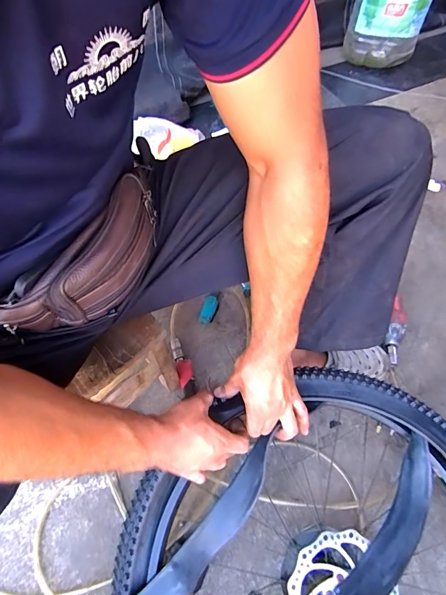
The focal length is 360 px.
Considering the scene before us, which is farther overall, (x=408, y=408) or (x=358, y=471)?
(x=358, y=471)

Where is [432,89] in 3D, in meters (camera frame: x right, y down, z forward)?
(0.783, -0.782, 1.343)

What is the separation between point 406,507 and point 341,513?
146 mm

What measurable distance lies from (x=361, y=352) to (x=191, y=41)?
659 mm

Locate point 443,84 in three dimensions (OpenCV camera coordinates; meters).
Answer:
(0.830, -0.805, 1.348)

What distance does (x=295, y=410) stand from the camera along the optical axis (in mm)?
530

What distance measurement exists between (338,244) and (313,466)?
0.454 metres

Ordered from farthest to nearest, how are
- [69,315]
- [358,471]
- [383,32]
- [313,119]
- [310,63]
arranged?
1. [383,32]
2. [358,471]
3. [69,315]
4. [313,119]
5. [310,63]

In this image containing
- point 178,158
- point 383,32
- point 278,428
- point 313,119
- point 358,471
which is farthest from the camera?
point 383,32

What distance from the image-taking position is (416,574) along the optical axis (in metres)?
0.607

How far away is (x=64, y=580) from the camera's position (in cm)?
61.3

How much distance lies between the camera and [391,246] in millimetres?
486

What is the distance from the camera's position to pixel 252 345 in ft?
1.583

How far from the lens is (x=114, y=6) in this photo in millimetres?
196

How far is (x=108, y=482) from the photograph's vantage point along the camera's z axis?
2.239 ft

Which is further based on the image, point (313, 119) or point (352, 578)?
point (352, 578)

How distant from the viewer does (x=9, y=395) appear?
0.290 meters

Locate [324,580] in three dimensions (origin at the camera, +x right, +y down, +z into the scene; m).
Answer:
(0.135, 0.376, 0.499)

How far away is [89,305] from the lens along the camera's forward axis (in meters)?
0.366

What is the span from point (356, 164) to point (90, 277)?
31.3 centimetres

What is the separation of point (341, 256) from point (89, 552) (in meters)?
0.642

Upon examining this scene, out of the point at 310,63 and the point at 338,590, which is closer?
the point at 310,63

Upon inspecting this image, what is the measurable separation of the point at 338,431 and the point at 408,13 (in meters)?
1.430
